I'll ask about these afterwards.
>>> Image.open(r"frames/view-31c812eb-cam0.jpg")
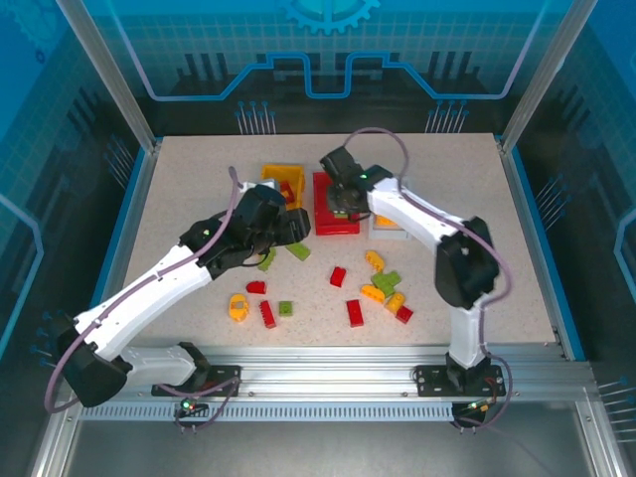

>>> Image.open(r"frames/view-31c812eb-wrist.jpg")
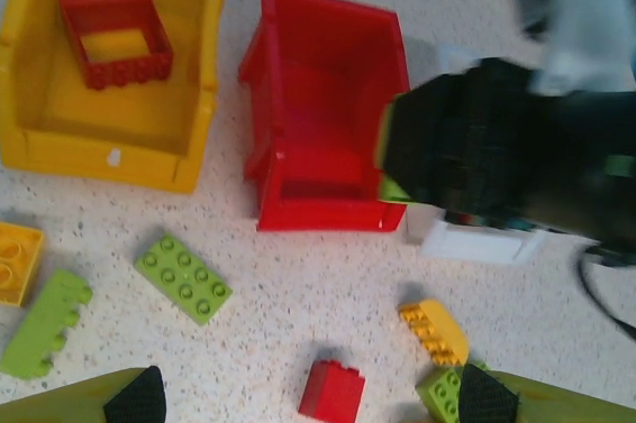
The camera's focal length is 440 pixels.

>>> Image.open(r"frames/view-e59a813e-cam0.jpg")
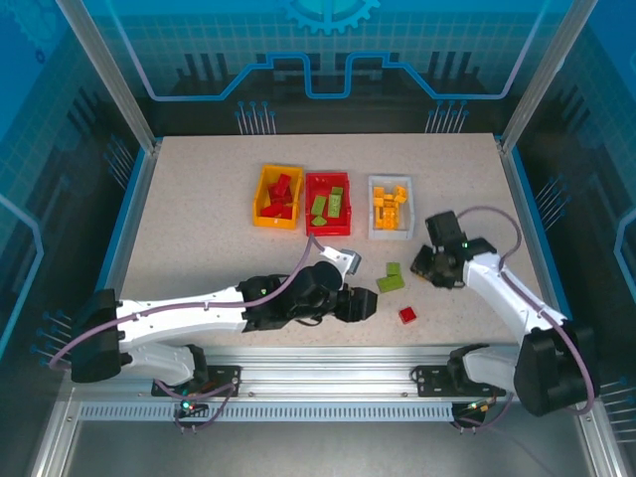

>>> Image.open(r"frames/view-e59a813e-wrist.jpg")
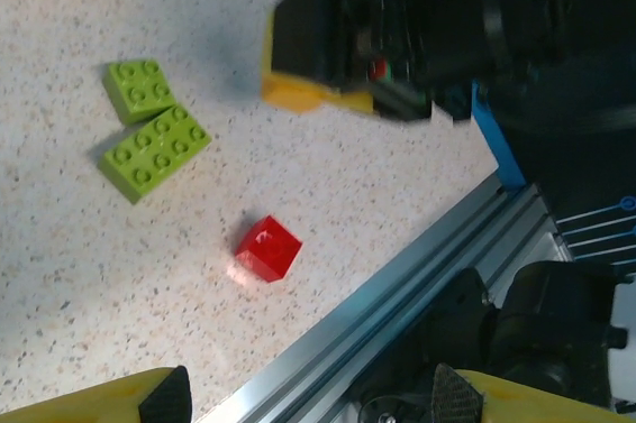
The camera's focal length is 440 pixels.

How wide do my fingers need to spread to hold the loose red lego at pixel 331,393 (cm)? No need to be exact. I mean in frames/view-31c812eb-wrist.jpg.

4 cm.

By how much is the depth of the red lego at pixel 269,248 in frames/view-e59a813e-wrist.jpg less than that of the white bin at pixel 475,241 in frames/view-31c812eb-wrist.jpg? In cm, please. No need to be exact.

10 cm.

